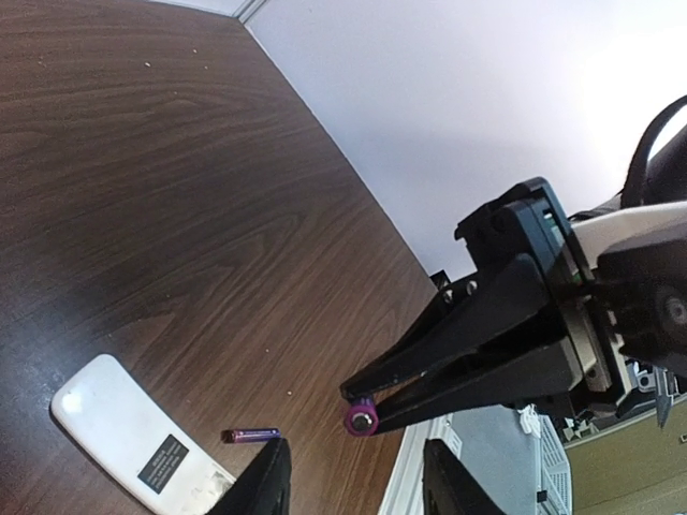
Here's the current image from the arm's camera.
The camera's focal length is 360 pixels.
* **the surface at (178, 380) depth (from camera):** 9 in
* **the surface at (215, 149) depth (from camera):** 15 in
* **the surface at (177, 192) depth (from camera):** 12 in
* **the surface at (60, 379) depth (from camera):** 6 in
